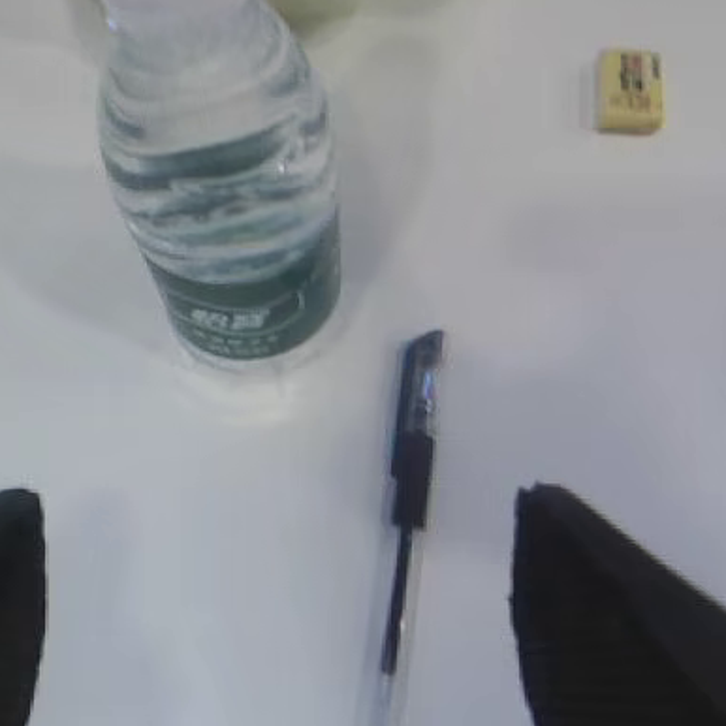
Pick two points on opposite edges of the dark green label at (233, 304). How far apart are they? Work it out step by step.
Physical span ≈ 5.3 cm
Edge pixels: (172, 319), (338, 279)
Span in pixels = sqrt((338 - 172)^2 + (319 - 279)^2) = 171 px
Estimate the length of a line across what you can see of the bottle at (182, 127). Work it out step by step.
Physical span ≈ 5.5 cm
Edge pixels: (100, 137), (326, 112)
Span in pixels = sqrt((326 - 100)^2 + (137 - 112)^2) = 227 px
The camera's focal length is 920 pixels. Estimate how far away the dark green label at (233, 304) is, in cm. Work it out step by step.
Distance = focal length * physical span / span in pixels = 920 * 5.3 / 171 = 28.5 cm
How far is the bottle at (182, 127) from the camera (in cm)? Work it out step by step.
Distance = focal length * physical span / span in pixels = 920 * 5.5 / 227 = 22.3 cm
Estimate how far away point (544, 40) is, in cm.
37.6
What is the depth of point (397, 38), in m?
0.384
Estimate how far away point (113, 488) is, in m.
0.308
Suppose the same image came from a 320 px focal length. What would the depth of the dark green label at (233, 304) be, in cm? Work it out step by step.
Distance = focal length * physical span / span in pixels = 320 * 5.3 / 171 = 9.9 cm
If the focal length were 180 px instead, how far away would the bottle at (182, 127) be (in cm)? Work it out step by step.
Distance = focal length * physical span / span in pixels = 180 * 5.5 / 227 = 4.4 cm
